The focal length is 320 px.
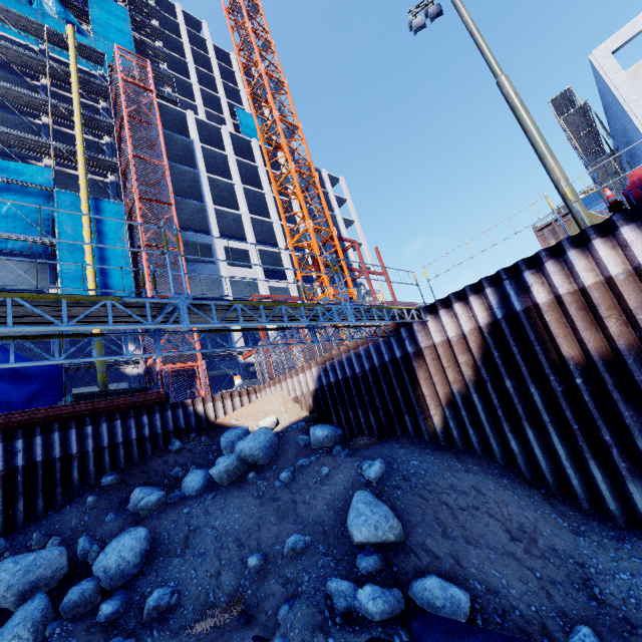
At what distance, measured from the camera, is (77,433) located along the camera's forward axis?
12430 millimetres

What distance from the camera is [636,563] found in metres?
6.32

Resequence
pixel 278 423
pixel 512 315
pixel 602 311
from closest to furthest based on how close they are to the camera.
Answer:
pixel 602 311 → pixel 512 315 → pixel 278 423

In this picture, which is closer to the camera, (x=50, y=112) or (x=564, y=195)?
(x=564, y=195)

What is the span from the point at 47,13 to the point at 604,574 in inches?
2072

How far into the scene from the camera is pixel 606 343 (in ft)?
24.0

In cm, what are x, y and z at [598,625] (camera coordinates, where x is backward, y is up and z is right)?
(-568, -538, 490)

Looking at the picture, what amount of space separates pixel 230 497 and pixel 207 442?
4.63 metres

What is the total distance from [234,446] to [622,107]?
2546cm

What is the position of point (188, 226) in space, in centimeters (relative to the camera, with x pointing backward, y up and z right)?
(-3350, 989, -1387)

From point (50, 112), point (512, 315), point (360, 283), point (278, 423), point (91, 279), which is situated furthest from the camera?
point (360, 283)

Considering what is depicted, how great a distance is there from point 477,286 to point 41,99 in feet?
105

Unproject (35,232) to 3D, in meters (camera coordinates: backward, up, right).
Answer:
(-19.92, 5.51, -17.71)

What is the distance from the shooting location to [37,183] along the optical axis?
67.3ft

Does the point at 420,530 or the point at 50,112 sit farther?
the point at 50,112

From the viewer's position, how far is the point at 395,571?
659 centimetres

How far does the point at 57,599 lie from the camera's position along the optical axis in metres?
8.03

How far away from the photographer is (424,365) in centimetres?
1059

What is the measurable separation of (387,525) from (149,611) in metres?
5.65

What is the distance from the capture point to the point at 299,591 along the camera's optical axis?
6559 millimetres

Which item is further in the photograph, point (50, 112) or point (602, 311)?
point (50, 112)

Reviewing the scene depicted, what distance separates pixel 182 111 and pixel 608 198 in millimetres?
39479

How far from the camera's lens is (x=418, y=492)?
8.42 m
